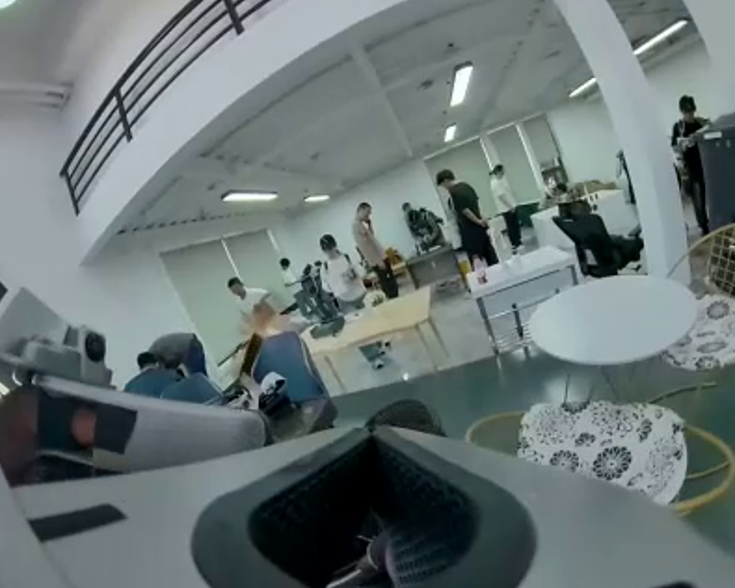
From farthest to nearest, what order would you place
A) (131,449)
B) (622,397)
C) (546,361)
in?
1. (546,361)
2. (622,397)
3. (131,449)

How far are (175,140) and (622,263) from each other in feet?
12.593

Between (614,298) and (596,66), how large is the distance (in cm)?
166.1

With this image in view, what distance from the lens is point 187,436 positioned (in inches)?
3.76

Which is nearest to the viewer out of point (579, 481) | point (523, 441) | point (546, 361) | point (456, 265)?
point (579, 481)

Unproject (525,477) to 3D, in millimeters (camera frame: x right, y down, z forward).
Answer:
(42, 50, 62)

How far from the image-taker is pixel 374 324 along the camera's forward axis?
2272 millimetres

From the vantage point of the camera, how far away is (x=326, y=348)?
2254 mm

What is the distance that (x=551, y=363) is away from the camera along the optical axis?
1523 millimetres

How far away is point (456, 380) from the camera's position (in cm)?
184.3

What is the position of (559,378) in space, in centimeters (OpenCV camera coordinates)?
(109.2, 49.0, 138.8)

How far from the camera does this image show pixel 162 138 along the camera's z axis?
191.6cm

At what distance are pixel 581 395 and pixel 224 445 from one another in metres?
1.662

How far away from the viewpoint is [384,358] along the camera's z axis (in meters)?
3.304

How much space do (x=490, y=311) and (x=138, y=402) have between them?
1.940m

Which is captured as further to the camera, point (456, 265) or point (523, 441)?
point (456, 265)

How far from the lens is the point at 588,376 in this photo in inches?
50.20

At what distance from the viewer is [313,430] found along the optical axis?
852mm

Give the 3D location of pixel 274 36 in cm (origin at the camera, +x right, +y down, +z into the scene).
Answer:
(-65.2, -176.7, 147.2)

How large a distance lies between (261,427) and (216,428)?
21mm

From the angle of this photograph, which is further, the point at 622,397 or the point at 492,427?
the point at 622,397

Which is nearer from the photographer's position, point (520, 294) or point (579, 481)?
point (579, 481)

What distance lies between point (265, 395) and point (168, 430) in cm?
106.6
